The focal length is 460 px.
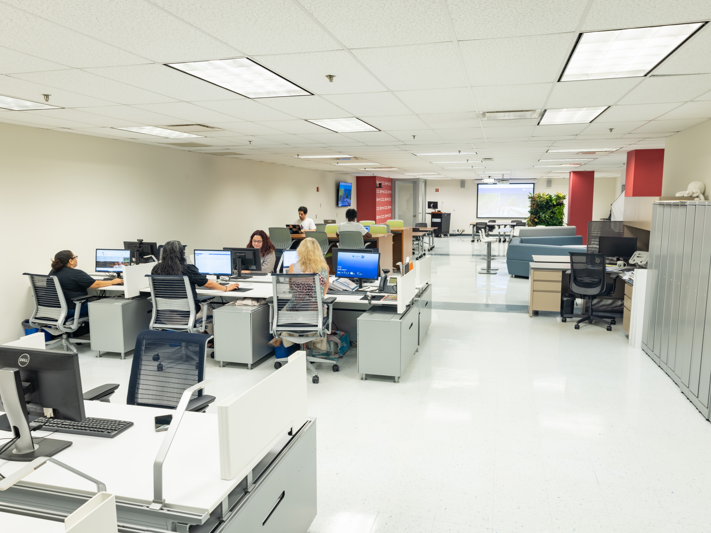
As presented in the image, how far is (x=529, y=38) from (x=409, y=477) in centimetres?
274

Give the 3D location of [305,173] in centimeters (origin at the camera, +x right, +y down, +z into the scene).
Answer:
(-150, -281, 1386)

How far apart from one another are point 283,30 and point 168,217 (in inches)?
249

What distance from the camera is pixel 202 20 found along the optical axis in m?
2.34

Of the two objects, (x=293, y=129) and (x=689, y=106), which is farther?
(x=293, y=129)

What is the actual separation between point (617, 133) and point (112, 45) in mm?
6169

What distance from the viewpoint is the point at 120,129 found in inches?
234

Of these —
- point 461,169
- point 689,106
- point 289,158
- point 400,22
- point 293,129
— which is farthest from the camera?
point 461,169

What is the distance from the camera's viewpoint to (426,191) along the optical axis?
2264 centimetres

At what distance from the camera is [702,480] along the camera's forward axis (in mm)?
2833

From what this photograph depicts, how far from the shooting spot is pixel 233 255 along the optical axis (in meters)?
6.07

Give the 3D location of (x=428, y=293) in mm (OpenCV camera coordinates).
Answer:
(953, 352, 5958)

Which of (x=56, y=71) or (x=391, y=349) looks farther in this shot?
(x=391, y=349)

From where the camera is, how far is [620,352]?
5.34m

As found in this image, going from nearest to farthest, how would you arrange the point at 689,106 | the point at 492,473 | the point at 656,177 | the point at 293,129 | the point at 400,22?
the point at 400,22 < the point at 492,473 < the point at 689,106 < the point at 293,129 < the point at 656,177

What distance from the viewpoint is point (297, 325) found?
4.56 m

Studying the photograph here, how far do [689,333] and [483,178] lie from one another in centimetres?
1688

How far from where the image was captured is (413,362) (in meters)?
5.04

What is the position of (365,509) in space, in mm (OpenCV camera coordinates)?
(61, 1398, 2640)

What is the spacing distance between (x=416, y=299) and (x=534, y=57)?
3.04 meters

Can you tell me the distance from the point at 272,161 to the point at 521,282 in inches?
255

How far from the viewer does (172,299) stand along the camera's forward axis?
15.7 ft

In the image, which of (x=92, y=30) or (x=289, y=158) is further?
(x=289, y=158)
